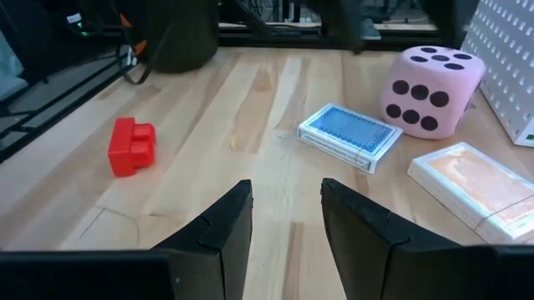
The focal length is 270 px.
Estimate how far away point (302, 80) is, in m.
0.427
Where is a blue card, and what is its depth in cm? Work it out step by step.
Pixel: (350, 136)
Edge pixels: (311, 115), (386, 152)
Size in the image = sqrt((386 - 311)^2 + (152 - 115)^2) = 84 px
True size: about 9.1 cm
Distance from the camera = focal length * true size / size in the image = 270 * 9.1 / 84 = 29.2 cm
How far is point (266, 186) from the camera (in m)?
0.256
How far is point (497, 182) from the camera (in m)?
0.222
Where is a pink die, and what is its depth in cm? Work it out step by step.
Pixel: (430, 90)
Edge pixels: (391, 70), (466, 107)
Size in the image = sqrt((466 - 391)^2 + (107 - 70)^2) = 84 px
True size: about 8.0 cm
Distance from the camera = focal length * true size / size in the image = 270 * 8.0 / 84 = 25.7 cm
